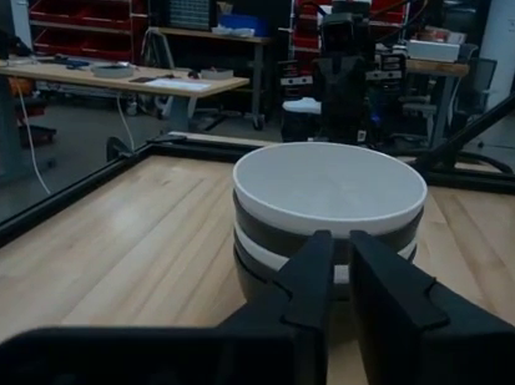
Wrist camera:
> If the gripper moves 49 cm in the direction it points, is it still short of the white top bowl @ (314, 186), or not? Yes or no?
no
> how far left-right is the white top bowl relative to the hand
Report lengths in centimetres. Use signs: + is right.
-0.8
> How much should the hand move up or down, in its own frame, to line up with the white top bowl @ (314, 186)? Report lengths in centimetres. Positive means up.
-6.8
